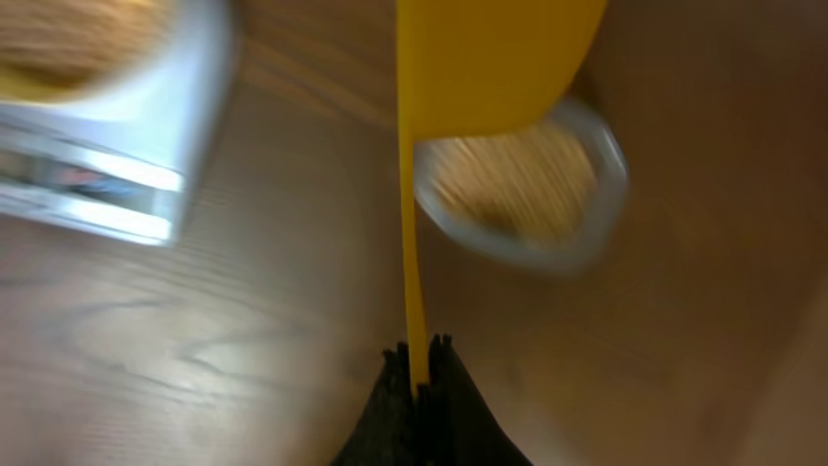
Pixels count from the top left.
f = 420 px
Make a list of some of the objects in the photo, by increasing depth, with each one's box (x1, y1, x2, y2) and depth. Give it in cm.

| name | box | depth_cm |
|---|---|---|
| yellow bowl of grain | [0, 0, 175, 106] | 24.0 |
| white kitchen scale | [0, 0, 235, 245] | 28.7 |
| clear bowl of grain | [415, 98, 627, 274] | 34.6 |

